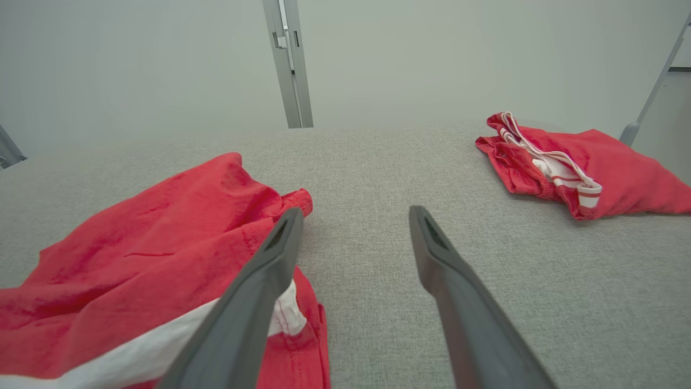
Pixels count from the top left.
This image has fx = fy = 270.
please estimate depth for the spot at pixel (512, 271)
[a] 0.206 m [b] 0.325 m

[a] 0.206 m

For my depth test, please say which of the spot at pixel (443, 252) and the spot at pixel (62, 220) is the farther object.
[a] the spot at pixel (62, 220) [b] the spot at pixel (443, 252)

[a] the spot at pixel (62, 220)

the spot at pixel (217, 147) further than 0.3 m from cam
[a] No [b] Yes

[b] Yes

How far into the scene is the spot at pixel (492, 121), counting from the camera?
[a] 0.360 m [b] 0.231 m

[a] 0.360 m

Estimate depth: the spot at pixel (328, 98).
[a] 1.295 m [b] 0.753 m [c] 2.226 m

[b] 0.753 m

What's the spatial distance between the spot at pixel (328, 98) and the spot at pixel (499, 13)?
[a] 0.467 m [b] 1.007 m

[a] 0.467 m

